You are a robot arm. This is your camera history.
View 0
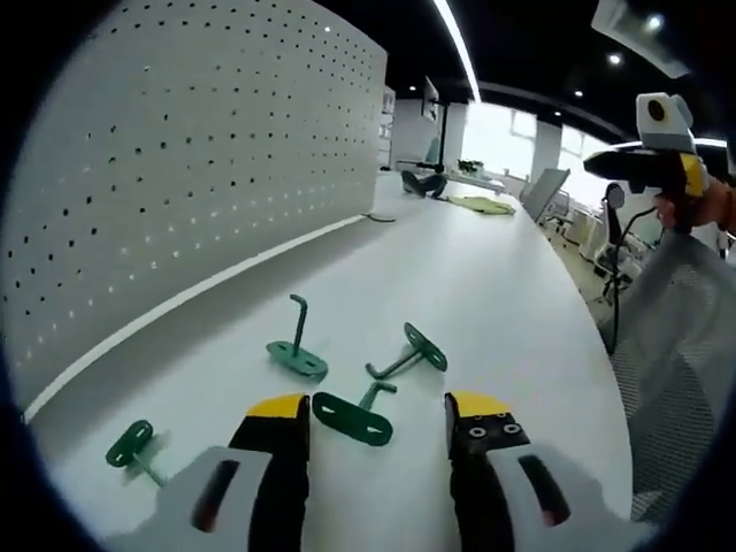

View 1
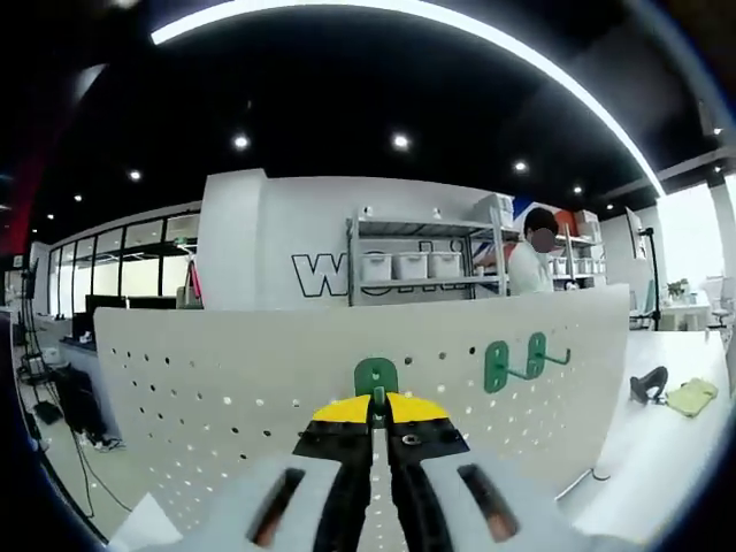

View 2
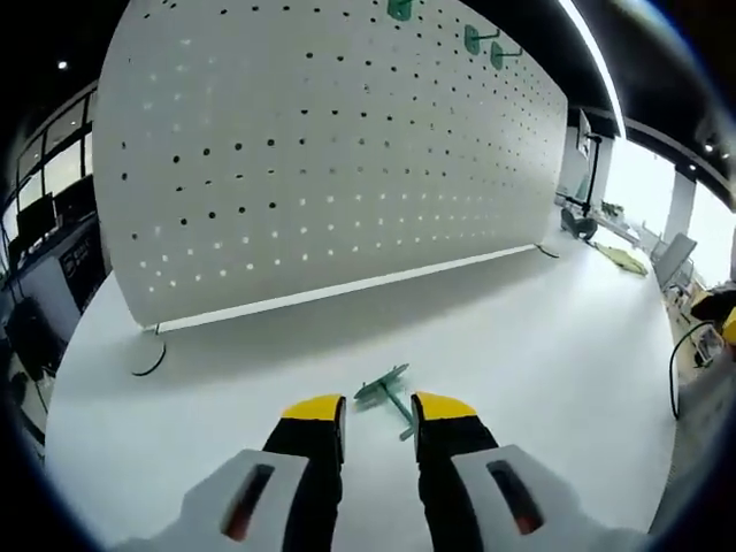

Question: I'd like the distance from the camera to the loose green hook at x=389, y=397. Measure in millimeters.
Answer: 154 mm

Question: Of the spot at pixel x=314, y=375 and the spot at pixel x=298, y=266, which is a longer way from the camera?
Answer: The spot at pixel x=298, y=266

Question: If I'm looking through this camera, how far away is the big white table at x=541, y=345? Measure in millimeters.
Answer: 201 mm

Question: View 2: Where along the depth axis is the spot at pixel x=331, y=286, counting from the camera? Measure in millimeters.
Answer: 255 mm

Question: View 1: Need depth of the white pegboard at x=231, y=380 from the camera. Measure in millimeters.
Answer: 135 mm

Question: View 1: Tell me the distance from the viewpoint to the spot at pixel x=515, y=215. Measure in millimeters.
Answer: 3219 mm

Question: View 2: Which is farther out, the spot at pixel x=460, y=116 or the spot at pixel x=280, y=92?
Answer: The spot at pixel x=460, y=116

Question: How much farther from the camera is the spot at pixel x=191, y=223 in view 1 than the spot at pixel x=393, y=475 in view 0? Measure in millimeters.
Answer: 2552 mm

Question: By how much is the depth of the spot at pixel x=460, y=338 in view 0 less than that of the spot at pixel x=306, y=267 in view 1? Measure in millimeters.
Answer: 2318 mm

